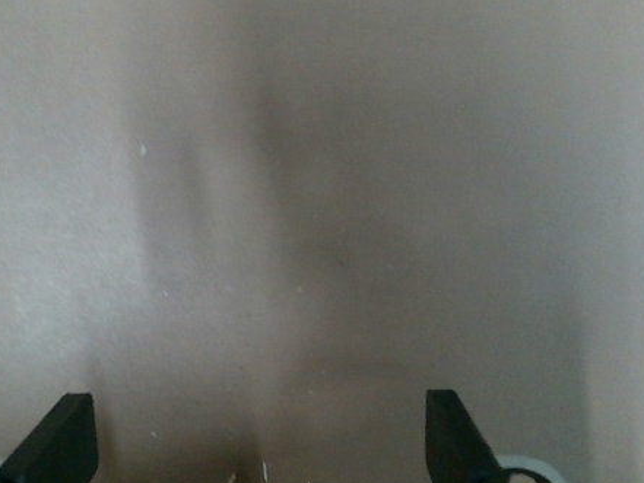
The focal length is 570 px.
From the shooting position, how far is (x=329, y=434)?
0.854 ft

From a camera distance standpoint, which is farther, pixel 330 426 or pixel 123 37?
pixel 330 426

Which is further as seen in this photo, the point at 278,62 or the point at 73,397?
the point at 278,62

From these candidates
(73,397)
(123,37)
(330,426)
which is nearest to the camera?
(73,397)

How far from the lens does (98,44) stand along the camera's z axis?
0.228 m

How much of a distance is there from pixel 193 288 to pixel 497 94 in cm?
15.7

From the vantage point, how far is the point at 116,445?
0.249m

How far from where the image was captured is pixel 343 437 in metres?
0.262

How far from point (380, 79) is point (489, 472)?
0.170 meters

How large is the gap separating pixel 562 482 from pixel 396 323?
106mm

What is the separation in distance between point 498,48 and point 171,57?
0.141 m

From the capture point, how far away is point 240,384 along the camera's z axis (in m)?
0.251

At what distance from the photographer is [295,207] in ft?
0.798

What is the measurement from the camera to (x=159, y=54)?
0.757ft

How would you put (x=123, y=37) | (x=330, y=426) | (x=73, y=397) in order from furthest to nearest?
1. (x=330, y=426)
2. (x=123, y=37)
3. (x=73, y=397)

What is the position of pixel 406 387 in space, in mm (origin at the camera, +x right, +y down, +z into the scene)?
(38, 66, 262)

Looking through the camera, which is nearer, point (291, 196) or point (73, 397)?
point (73, 397)

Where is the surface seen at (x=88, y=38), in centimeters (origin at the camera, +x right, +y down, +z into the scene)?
(-9.8, -8.5, 22.7)

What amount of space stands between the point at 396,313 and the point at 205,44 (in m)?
0.143

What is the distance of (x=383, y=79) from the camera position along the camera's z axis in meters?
0.243

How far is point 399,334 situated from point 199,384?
0.092 meters

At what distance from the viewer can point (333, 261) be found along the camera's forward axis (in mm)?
248

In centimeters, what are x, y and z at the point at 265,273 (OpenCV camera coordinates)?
(-2.5, 1.4, 24.5)
